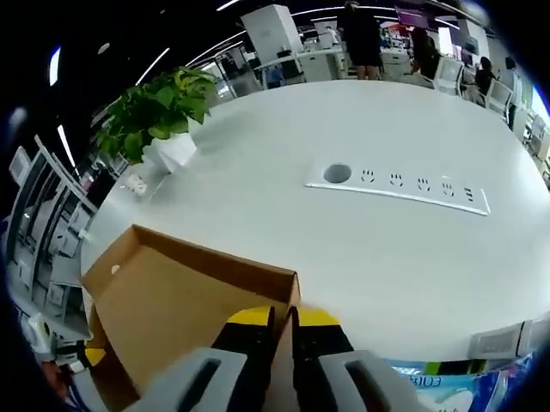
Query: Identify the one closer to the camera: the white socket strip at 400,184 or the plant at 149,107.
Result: the white socket strip
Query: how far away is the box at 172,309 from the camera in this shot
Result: roughly 0.159m
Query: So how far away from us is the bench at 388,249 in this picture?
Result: roughly 0.169m
